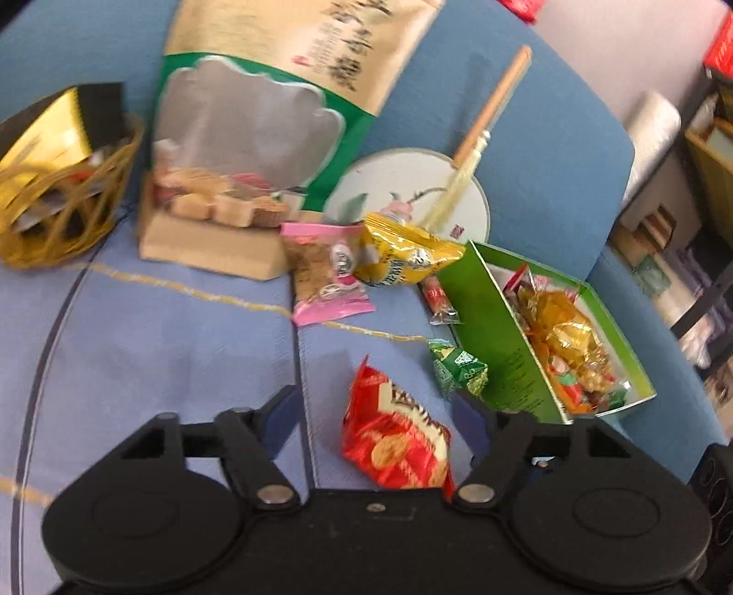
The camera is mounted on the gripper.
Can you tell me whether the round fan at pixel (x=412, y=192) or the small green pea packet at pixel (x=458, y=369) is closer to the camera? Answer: The small green pea packet
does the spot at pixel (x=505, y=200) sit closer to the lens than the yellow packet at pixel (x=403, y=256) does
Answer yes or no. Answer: No
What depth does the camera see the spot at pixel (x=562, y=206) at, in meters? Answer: ~0.375 m
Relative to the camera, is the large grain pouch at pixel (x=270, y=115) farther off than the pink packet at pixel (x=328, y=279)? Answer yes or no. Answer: No
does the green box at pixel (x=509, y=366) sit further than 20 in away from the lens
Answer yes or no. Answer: No
